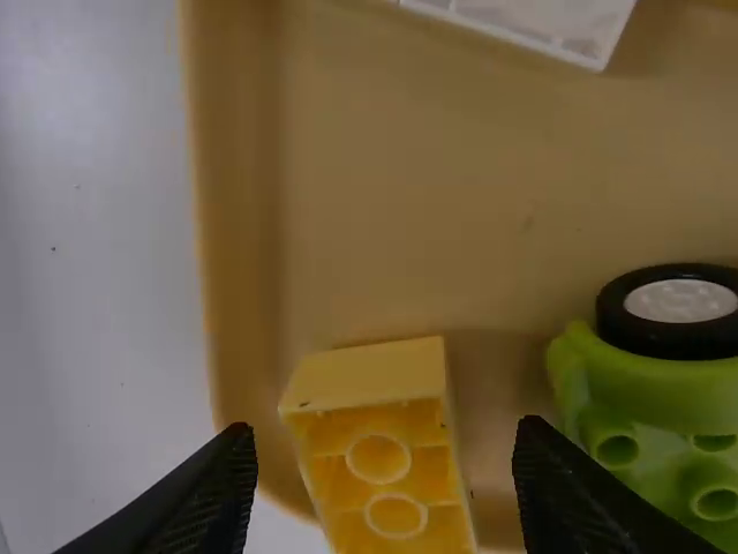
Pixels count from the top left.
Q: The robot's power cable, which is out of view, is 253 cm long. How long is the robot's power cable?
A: The robot's power cable is 253 cm long.
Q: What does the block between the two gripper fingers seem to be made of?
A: Hard plastic
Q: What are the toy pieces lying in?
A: They are lying in a shallow tan tray on a pale surface.
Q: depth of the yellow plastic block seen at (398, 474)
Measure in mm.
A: The yellow plastic block seen at (398, 474) sits about 91 millimeters away.
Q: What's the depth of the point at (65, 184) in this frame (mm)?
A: Its depth is about 99 millimeters.
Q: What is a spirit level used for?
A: A spirit level is used to check whether a surface is level or upright.
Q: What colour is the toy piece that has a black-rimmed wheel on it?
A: The toy piece with the wheel is green.
